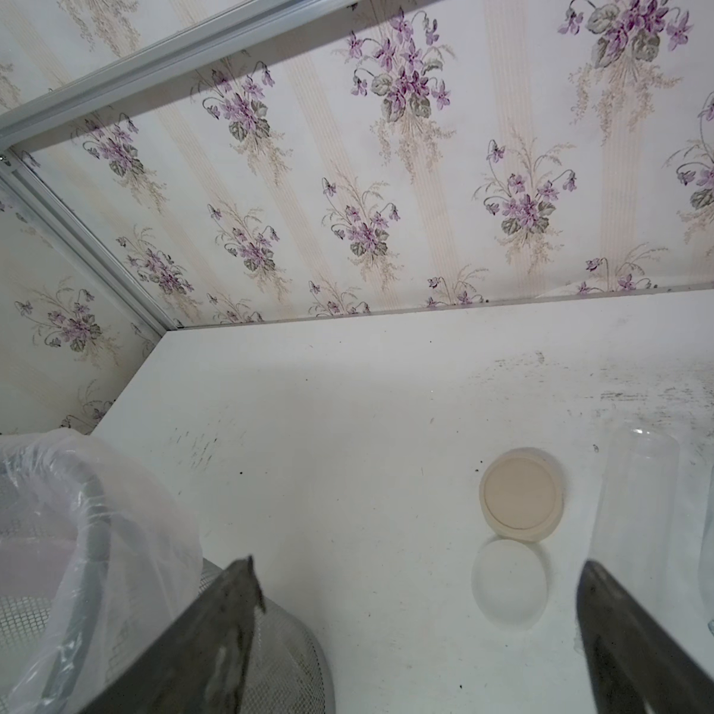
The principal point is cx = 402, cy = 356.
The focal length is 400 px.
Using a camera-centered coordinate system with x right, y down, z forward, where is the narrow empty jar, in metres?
(0.205, 0.136, 0.368)
